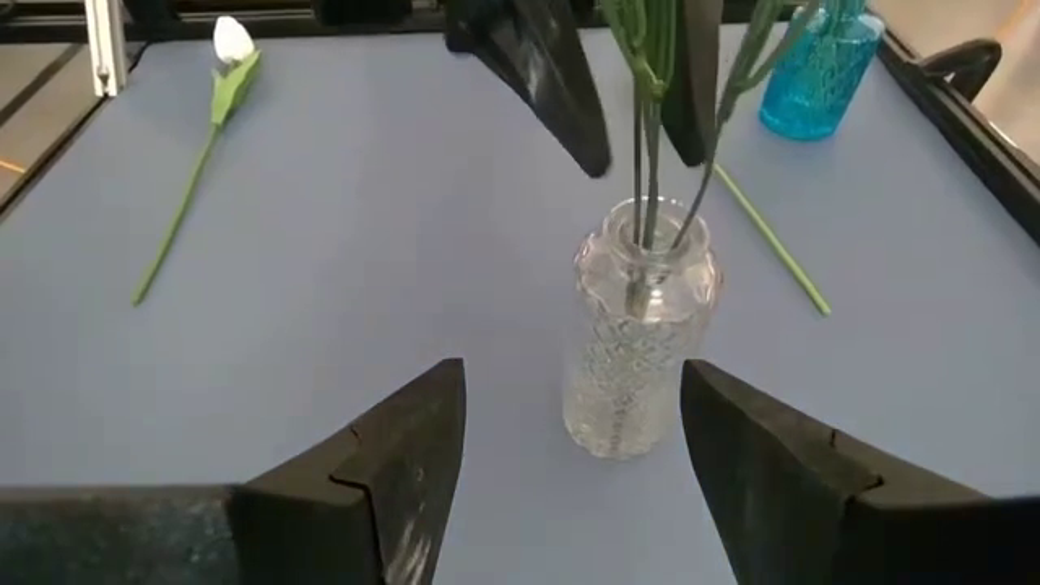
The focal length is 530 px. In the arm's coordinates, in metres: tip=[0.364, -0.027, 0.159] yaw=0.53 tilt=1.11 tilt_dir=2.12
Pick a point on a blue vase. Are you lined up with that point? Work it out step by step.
Blue vase: pixel (818, 73)
Going straight down, the gripper lands: below the picture
Offset right in the picture ≈ 0.201 m
Offset up in the picture ≈ 0.326 m
Picture right, in the arm's axes = (cos(yaw), sin(yaw)) = (cos(0.53), sin(0.53)) = (0.863, 0.506)
Picture up, in the arm's axes = (-sin(yaw), cos(yaw)) = (-0.506, 0.863)
Move = offset right · picture right + offset up · picture up = 0.201 · (0.863, 0.506) + 0.326 · (-0.506, 0.863) = (0.009, 0.383) m
Target = tip + move = (0.364, -0.027) + (0.009, 0.383) = (0.373, 0.356) m
Distance to move = √(0.009² + 0.383²) = 0.383 m
Lined up (within 0.02 m)? 0.383 ≥ 0.02, so no
